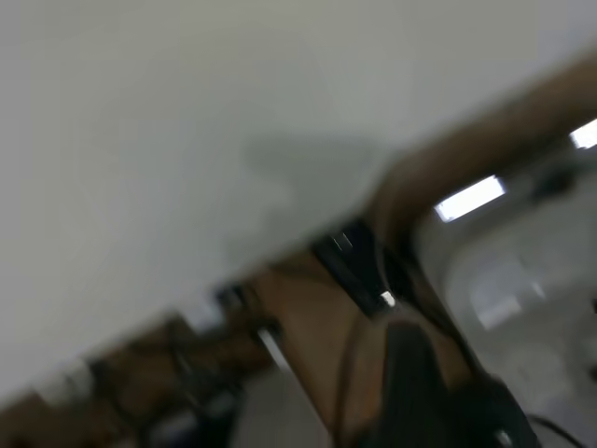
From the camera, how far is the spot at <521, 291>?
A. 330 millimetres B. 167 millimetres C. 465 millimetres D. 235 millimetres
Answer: C. 465 millimetres
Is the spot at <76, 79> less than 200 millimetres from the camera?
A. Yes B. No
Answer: B. No
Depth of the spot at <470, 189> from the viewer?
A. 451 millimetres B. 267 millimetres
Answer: A. 451 millimetres
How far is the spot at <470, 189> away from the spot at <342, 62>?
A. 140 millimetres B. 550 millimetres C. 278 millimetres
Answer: A. 140 millimetres
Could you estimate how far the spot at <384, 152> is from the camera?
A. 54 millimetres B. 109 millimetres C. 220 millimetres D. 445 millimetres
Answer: D. 445 millimetres
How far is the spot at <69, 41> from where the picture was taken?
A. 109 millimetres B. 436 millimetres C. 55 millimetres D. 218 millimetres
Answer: B. 436 millimetres
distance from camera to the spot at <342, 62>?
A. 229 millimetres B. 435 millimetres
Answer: B. 435 millimetres
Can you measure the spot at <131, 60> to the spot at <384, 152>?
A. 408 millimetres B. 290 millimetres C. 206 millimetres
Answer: C. 206 millimetres
